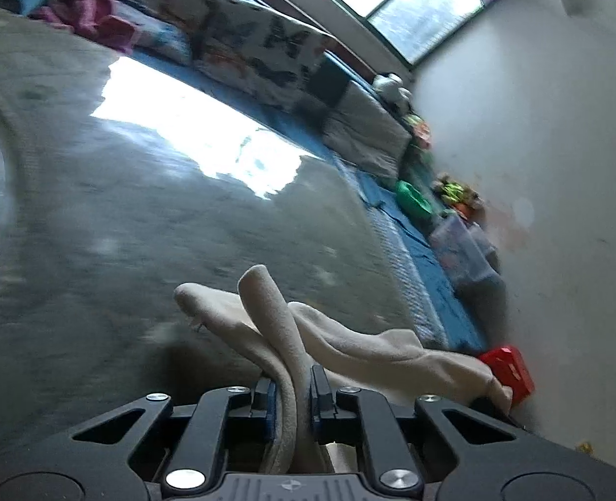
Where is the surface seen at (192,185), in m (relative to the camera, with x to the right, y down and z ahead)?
(-0.112, -0.065, 0.344)

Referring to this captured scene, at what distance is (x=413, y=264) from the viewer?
1.68 meters

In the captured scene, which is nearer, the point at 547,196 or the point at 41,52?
the point at 41,52

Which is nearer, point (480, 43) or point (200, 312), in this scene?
point (200, 312)

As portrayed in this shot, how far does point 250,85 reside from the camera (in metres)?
1.64

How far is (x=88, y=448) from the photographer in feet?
0.18

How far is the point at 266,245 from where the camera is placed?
1.208 ft

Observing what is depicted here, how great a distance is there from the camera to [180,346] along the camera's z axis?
229mm

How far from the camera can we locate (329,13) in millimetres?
2311

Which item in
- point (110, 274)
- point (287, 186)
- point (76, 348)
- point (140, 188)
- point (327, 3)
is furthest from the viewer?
point (327, 3)

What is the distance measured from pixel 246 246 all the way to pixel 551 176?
7.267ft

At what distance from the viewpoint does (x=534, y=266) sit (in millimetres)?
1827

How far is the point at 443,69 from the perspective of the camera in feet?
8.82

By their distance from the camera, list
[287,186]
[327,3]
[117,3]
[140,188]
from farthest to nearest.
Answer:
[327,3], [117,3], [287,186], [140,188]

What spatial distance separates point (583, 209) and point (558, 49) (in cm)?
130.4

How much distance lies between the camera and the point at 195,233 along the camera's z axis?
0.30m

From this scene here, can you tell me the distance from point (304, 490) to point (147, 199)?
28.1 cm

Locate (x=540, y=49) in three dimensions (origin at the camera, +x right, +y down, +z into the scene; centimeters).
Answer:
(174.5, -155.2, 203.5)

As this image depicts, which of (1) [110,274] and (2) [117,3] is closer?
(1) [110,274]

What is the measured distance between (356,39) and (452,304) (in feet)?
6.90

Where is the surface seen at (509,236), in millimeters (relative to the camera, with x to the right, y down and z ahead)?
(1223, -107, 1990)

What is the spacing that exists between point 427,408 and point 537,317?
2.09m

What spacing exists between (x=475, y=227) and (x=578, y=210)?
0.67 metres
